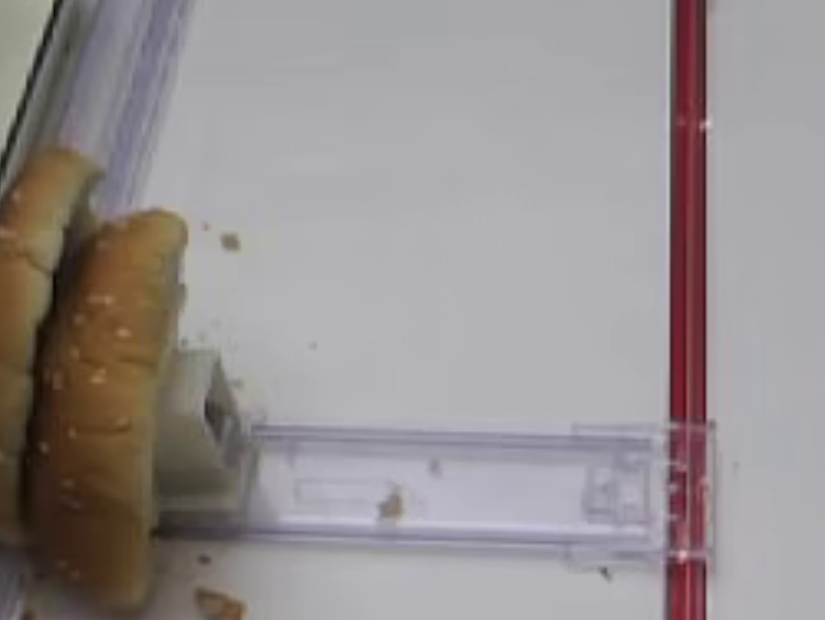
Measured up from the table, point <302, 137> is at zero centimetres.
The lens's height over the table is thirty-three centimetres.
